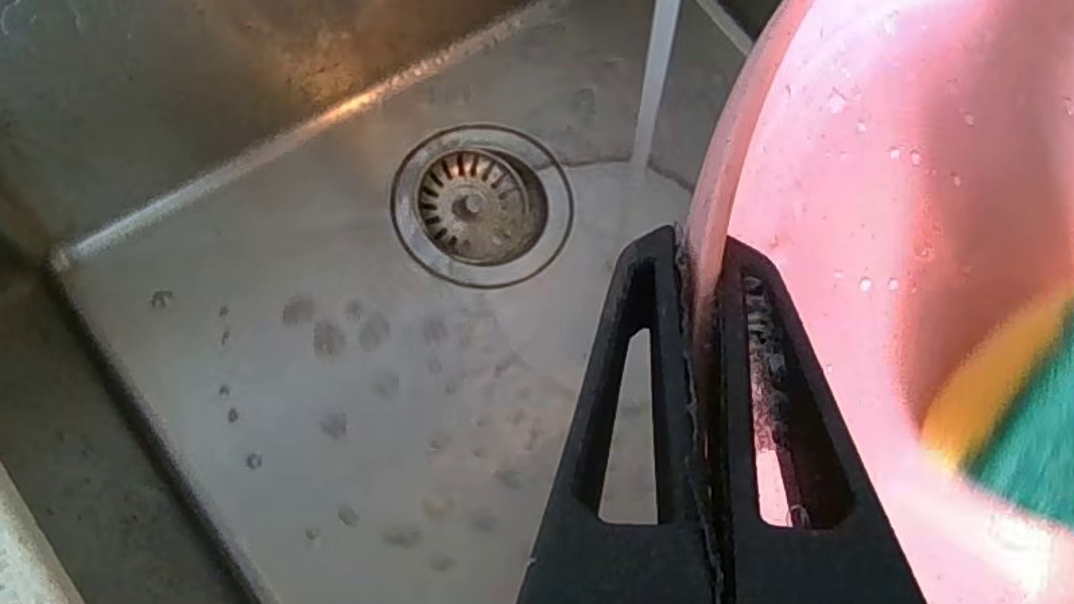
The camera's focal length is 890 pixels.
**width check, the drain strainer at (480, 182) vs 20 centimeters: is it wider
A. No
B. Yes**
A

